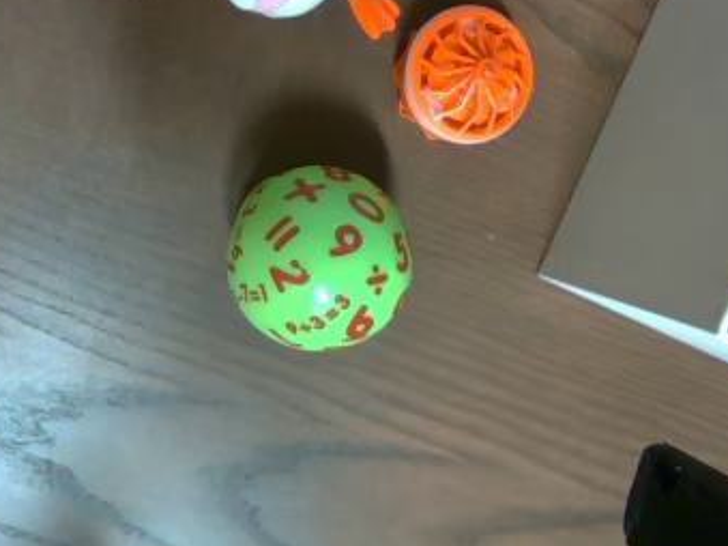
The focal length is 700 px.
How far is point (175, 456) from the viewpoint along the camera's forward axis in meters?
0.285

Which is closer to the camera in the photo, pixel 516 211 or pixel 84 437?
pixel 84 437

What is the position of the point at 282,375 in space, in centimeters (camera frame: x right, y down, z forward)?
(-3.5, 4.2, 29.2)

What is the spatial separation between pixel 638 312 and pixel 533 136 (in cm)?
8.5

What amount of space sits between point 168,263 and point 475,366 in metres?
0.142

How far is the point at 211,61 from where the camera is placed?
0.261 metres

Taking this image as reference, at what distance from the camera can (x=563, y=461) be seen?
0.341 m

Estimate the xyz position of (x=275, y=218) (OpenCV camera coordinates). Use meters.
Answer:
(-0.029, -0.018, 0.226)

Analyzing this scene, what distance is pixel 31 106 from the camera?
0.801 ft

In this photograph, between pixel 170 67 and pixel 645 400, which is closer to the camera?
pixel 170 67

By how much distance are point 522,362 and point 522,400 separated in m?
0.018

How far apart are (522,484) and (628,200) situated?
0.138m

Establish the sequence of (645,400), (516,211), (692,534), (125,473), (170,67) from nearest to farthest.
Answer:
(692,534)
(170,67)
(125,473)
(516,211)
(645,400)

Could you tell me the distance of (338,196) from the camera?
228 mm

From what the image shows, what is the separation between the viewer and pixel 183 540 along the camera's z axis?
0.958ft

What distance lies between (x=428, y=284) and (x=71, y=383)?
0.152 metres

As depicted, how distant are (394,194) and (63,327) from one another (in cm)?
14.4

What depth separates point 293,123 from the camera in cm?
27.5

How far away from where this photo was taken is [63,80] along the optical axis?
24.6 cm

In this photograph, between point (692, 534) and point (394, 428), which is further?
point (394, 428)

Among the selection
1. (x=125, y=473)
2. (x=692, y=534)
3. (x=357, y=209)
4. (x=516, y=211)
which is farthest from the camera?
(x=516, y=211)

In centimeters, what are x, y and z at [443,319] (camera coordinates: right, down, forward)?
(3.3, 2.0, 31.0)

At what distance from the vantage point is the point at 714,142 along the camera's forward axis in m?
0.259
